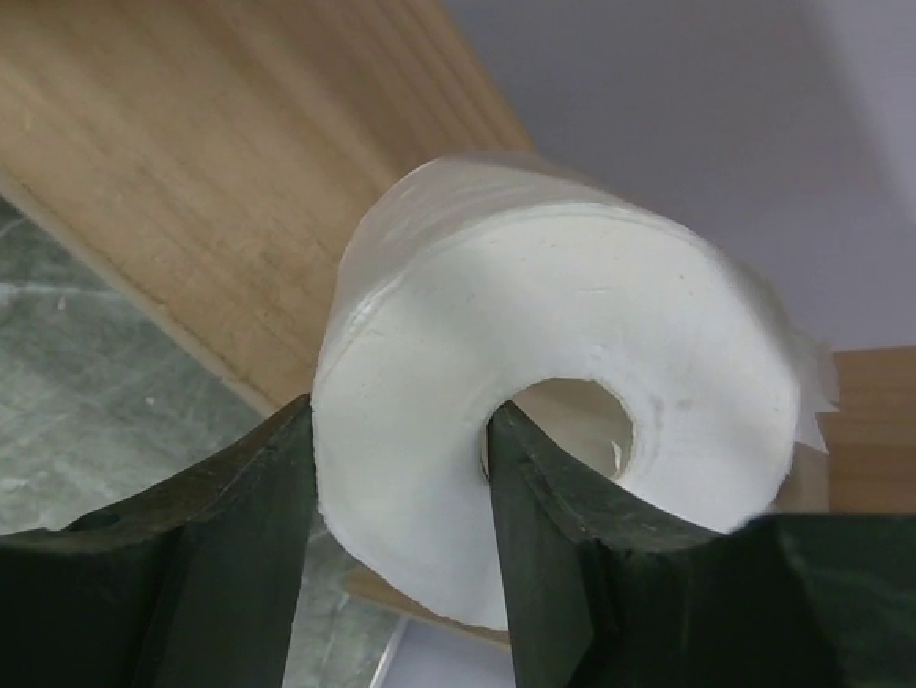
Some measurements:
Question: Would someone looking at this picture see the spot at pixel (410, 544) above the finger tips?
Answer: Nope.

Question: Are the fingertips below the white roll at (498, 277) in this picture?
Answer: Yep.

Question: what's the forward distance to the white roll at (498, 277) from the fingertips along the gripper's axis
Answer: The white roll: 0.006 m.

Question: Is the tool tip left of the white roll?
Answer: yep

